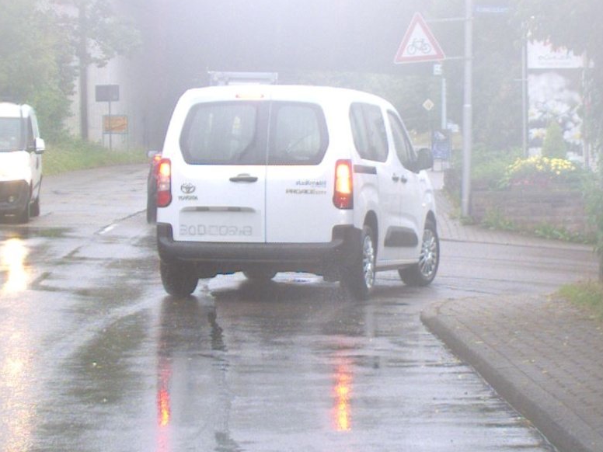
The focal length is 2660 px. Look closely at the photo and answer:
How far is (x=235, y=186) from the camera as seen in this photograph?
864 inches

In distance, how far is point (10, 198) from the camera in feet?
127

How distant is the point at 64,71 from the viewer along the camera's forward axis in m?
75.8

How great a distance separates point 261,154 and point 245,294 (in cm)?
134

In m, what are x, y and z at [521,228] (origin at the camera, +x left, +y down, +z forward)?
(-3.08, 0.04, 37.27)

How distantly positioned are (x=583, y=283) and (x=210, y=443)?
3410 millimetres

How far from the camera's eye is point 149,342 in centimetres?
2199

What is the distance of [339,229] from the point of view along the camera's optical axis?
2180 centimetres

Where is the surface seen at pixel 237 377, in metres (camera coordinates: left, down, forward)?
(0.53, 1.24, 22.04)

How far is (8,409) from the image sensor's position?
13.8m

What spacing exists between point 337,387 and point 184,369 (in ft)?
4.29

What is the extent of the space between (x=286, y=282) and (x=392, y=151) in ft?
4.55

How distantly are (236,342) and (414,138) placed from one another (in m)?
2.86

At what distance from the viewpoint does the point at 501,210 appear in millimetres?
38510

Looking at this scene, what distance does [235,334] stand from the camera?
866 inches

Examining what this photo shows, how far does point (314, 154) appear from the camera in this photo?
21854mm

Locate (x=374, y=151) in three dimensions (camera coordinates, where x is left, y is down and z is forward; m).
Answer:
(-0.60, -0.61, 21.91)
